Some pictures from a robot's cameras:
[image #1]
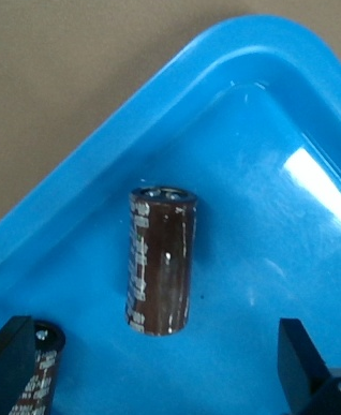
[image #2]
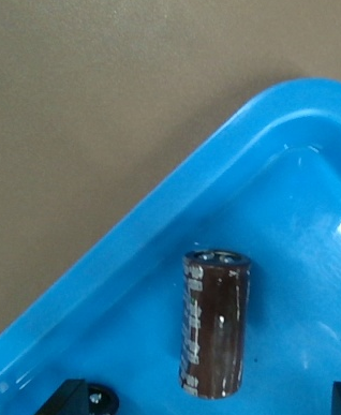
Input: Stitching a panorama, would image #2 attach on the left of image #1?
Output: Yes.
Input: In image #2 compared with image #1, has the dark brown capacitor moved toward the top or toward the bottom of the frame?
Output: Toward the bottom.
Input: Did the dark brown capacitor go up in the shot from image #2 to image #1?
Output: Yes.
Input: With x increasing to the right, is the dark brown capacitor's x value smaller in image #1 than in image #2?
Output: Yes.
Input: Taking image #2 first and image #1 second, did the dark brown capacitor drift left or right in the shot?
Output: Left.
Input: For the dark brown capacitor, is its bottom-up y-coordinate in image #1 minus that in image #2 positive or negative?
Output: Positive.
